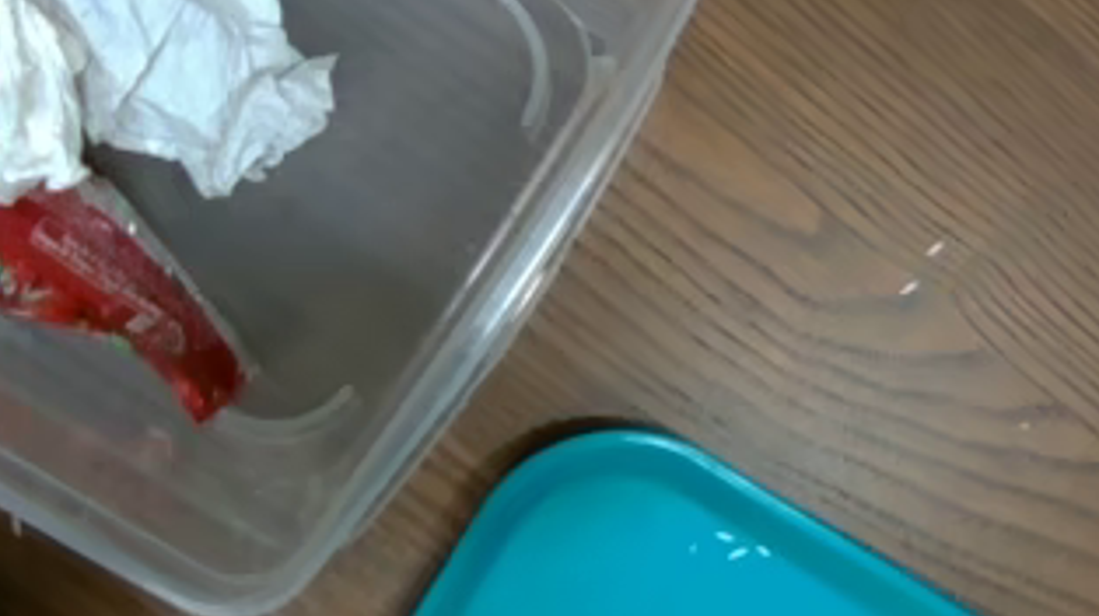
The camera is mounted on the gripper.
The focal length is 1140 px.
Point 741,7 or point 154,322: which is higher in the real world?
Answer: Point 154,322 is higher.
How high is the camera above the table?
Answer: The camera is at 0.35 m.
